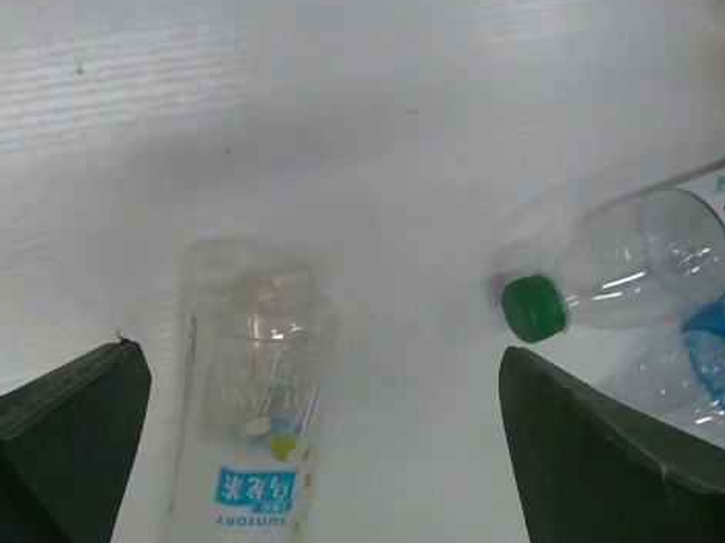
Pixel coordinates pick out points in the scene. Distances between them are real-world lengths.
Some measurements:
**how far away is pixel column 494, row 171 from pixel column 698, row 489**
28.3 cm

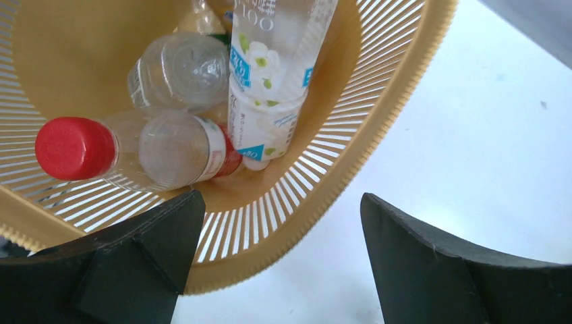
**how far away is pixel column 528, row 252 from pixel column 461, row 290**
54.6 cm

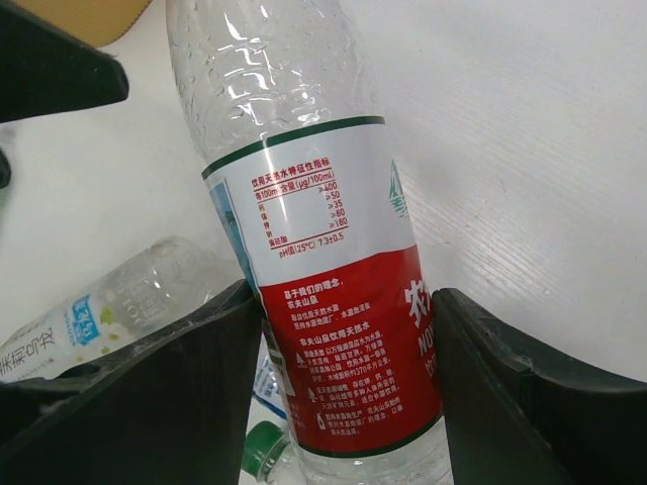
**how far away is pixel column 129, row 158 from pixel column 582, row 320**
38.6 cm

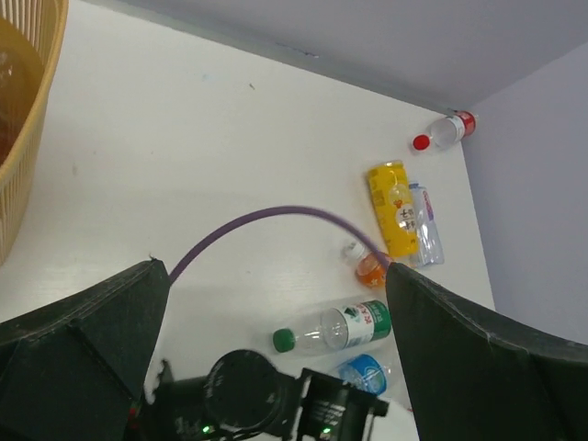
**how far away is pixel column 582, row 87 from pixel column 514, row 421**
97.9 cm

